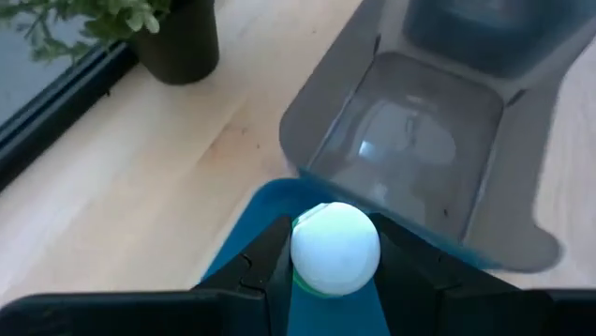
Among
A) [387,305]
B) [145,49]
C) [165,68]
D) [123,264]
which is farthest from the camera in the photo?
[165,68]

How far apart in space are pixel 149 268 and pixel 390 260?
0.580 feet

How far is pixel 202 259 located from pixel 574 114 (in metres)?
0.321

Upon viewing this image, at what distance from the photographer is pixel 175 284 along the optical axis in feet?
0.645

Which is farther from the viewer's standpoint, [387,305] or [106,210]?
[106,210]

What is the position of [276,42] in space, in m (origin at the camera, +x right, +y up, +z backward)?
(-0.020, 0.120, -0.291)

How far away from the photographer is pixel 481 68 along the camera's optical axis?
10.48 inches

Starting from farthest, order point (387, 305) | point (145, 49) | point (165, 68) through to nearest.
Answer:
point (165, 68)
point (145, 49)
point (387, 305)

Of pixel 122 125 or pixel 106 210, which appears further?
pixel 122 125

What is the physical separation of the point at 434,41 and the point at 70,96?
310 mm

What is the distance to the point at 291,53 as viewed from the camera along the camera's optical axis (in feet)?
0.933

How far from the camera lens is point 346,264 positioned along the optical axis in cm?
8.6

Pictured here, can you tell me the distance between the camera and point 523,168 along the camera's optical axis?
231mm

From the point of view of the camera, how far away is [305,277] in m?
0.087

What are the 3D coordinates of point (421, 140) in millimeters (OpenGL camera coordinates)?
(99, 22, -242)

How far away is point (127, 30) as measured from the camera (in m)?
0.164

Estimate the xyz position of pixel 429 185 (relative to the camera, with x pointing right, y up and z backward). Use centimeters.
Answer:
(9.9, -1.3, -22.6)

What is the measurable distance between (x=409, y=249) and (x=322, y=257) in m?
0.024

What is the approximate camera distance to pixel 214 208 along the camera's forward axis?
0.219 metres

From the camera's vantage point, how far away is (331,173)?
230mm

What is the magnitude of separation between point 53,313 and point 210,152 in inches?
8.28

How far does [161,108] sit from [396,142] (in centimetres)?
19.8

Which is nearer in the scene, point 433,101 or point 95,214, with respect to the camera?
point 95,214
